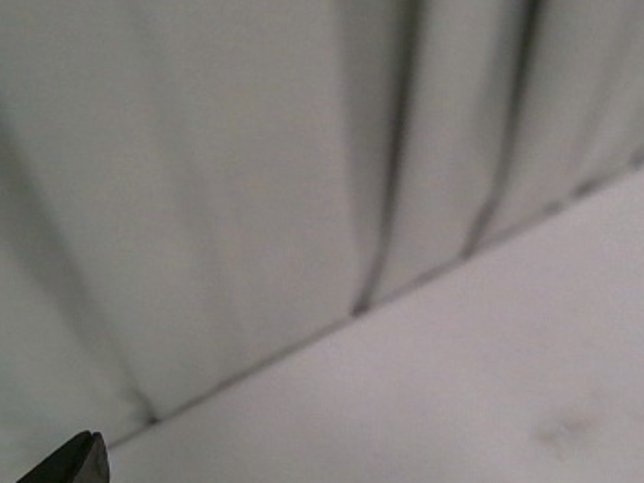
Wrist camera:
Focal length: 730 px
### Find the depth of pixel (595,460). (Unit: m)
0.373

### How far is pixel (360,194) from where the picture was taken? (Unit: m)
0.340

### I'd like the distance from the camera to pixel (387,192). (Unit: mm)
359

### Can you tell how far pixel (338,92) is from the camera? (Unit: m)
0.269

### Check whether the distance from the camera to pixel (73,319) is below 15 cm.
no

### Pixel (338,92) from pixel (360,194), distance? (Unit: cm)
7.9

